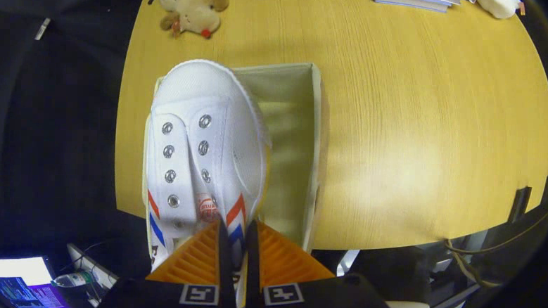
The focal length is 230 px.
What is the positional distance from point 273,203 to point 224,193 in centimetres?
26.4

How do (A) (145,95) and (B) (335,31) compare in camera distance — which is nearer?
(B) (335,31)

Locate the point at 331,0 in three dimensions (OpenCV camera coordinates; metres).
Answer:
(0.130, -0.340, 0.350)

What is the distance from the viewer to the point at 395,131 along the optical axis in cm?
33.4

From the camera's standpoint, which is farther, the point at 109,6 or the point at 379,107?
the point at 109,6

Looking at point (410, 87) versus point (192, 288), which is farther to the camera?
point (410, 87)

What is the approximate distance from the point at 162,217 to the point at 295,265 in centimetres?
8.8

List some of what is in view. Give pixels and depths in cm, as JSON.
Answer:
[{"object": "open box", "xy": [293, 103], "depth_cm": 36.4}, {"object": "white shoe", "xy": [205, 153], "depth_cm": 13.0}]

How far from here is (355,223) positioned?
13.90 inches

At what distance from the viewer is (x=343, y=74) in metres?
0.356

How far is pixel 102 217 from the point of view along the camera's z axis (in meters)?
0.760

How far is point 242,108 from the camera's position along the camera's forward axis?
0.134m

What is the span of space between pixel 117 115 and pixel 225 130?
547 mm

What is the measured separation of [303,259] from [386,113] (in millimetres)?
317

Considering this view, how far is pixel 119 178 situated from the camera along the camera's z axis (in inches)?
19.66

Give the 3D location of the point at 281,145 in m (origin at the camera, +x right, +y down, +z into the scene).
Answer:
(0.012, -0.016, 0.378)

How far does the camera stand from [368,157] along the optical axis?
0.348 m

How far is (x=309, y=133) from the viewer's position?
14.37 inches
